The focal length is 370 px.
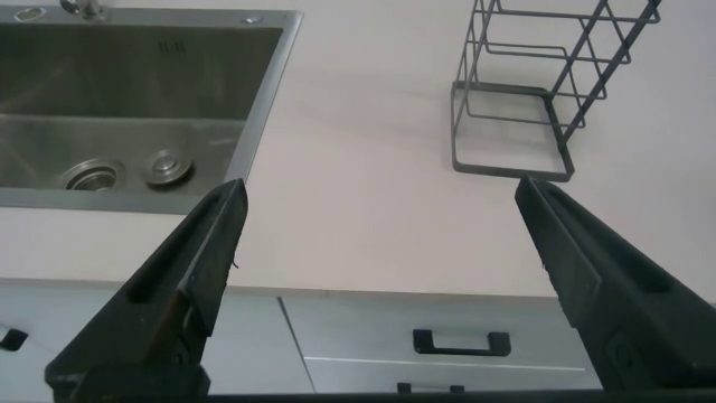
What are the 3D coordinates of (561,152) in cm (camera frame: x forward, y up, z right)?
(37.5, 5.5, 21.8)

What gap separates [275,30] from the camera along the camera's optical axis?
54.3 cm

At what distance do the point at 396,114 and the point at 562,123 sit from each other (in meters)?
0.176

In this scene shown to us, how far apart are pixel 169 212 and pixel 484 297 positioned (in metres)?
0.285

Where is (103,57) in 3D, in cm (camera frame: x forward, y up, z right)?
(59.4, 24.6, -41.6)

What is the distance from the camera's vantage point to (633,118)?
415 mm

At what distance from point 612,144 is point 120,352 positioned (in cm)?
46.7

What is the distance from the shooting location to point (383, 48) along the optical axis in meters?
0.503

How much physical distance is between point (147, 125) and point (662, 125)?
78.7 cm

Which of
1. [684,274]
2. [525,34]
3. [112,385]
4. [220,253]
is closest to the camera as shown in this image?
[112,385]

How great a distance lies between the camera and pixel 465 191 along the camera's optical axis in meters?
0.345

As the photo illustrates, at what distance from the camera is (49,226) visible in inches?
12.87

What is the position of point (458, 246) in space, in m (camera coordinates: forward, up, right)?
(0.309, -0.035, 0.089)

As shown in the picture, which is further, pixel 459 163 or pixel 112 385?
pixel 459 163

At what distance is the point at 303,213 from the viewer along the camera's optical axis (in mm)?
331

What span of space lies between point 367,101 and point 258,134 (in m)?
0.133

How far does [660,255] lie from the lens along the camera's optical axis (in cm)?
30.4

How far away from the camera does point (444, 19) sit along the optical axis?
56.3 cm

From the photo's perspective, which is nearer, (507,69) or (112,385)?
(112,385)

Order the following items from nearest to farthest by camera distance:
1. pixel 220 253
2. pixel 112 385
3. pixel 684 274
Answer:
pixel 112 385
pixel 220 253
pixel 684 274

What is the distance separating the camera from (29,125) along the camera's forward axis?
0.667 m

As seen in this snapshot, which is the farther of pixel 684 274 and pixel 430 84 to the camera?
pixel 430 84

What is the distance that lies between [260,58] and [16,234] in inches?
15.62
